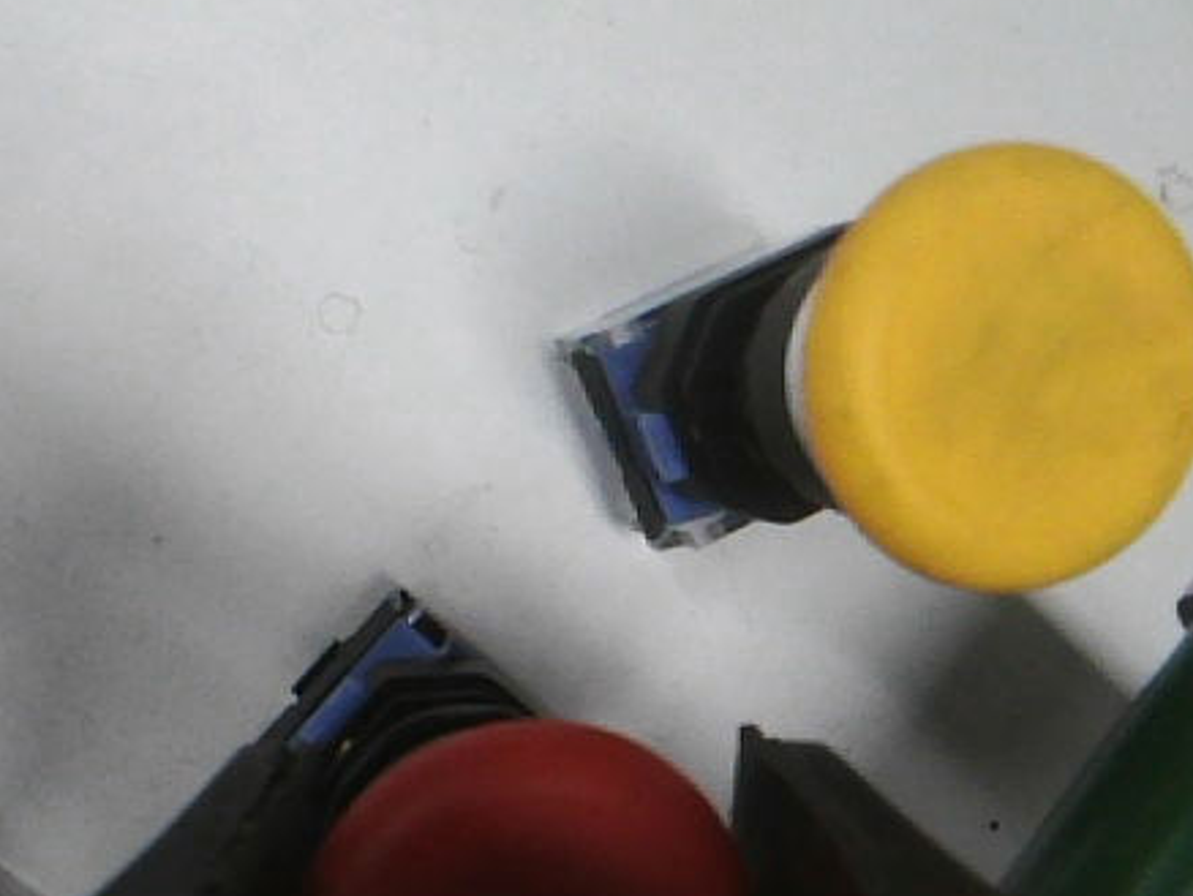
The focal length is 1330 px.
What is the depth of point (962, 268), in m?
0.111
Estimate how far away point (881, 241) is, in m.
0.111
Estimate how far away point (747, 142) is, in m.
0.185
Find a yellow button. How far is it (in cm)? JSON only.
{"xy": [1006, 344], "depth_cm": 11.2}
